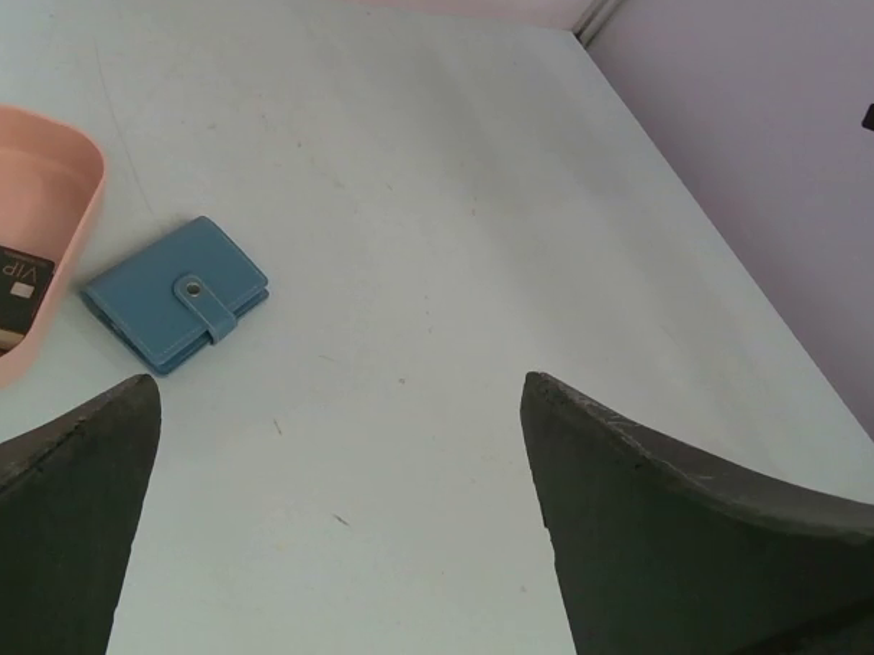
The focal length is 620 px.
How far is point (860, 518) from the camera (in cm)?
6.2
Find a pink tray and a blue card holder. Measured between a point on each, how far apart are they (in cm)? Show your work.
Pink tray: at (0, 180), depth ≈ 41.2 cm
Blue card holder: at (170, 298), depth ≈ 39.7 cm
Offset in the image plane ≈ 14.3 cm
Depth offset = 41.2 - 39.7 = 1.5 cm
Straight-line distance = √(offset in the image plane² + depth offset²) = √(14.3² + 1.5²) = 14.4 cm
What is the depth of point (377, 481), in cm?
40.7
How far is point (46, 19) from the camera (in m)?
0.504
